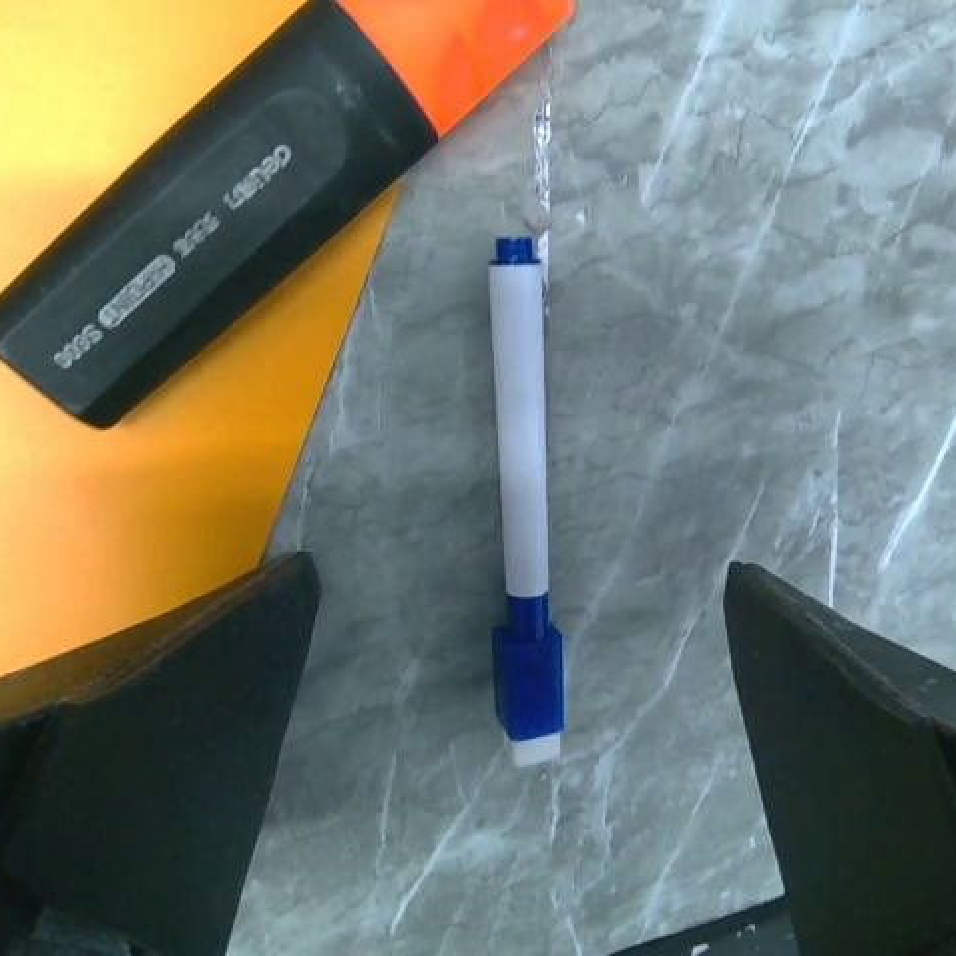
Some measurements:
[request] Please say whether the orange-and-black highlighter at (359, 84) lies to the right of the robot's hand. True or false?
[reply] false
[request] what sideways move puts the gripper in line with the blue cap at (514, 249) (m)?
[reply] 0.001m to the left, more or less.
[request] How much approach distance remains between the fingertips and the orange-and-black highlighter (m)?
[reply] Looks like 0.039m.
[request] How far must the jaws travel forward to reach the level of the blue cap at (514, 249) (m)?
[reply] About 0.043m along the axis.
[request] Is the marker at (526, 642) within a radius of 0.037m around the gripper fingertips? True or false?
[reply] true
